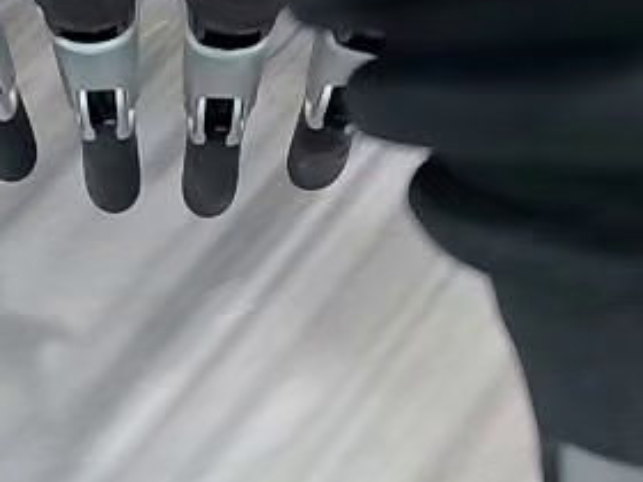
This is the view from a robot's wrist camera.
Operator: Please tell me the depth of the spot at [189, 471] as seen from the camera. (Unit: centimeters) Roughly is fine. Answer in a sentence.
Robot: From where the picture was taken, the spot at [189, 471] is about 53 centimeters away.
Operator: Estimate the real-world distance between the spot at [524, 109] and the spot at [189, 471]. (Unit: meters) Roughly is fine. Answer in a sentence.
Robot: The estimated distance from the spot at [189, 471] to the spot at [524, 109] is 0.51 meters.
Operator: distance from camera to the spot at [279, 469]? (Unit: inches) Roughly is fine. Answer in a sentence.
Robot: The z-distance from the camera to the spot at [279, 469] is 22 inches.
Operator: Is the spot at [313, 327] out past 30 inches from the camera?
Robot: no
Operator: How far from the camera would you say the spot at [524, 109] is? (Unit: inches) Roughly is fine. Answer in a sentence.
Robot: The spot at [524, 109] has a depth from the camera of 3 inches.
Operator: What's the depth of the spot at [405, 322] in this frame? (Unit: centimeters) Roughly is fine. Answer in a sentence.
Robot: The camera sees the spot at [405, 322] at a depth of 62 centimeters.
